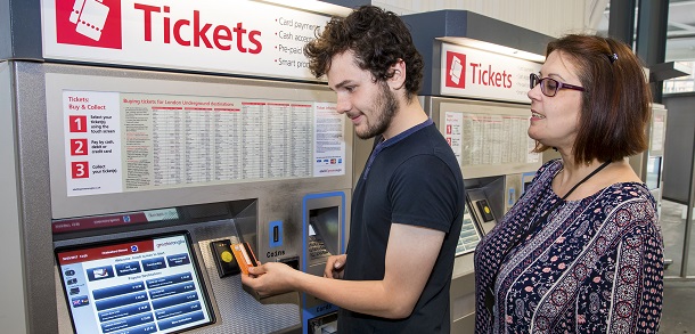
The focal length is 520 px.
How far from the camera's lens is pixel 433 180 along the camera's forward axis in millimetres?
1287

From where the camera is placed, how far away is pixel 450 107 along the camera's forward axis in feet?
7.69

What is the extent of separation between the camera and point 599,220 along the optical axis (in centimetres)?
122

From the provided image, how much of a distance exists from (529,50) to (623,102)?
133 cm

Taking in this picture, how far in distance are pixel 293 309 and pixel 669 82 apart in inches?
248

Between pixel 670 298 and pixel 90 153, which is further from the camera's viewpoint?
pixel 670 298

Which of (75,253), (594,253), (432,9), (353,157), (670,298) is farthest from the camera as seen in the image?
(670,298)

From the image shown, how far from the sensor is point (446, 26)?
2127 millimetres

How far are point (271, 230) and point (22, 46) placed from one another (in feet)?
2.82

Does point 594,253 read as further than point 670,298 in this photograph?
No

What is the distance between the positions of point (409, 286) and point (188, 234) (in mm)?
756

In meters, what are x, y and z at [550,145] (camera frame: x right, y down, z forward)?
(0.56, -0.06, 1.44)

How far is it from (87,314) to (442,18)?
164 centimetres

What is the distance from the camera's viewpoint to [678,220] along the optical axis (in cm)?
776

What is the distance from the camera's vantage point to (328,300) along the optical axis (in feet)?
4.51

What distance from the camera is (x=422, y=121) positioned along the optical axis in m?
1.43

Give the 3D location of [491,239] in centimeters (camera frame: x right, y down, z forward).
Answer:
(42, 21, 152)

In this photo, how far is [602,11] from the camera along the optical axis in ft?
15.7

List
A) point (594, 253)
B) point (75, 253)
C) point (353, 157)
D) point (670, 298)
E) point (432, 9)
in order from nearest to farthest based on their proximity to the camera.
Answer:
point (594, 253)
point (75, 253)
point (353, 157)
point (432, 9)
point (670, 298)

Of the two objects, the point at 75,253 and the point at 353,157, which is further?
the point at 353,157

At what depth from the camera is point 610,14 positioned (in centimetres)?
553

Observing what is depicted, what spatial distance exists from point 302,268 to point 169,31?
88 cm

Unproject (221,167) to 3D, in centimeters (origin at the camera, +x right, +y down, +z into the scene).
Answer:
(-38, 0, 158)
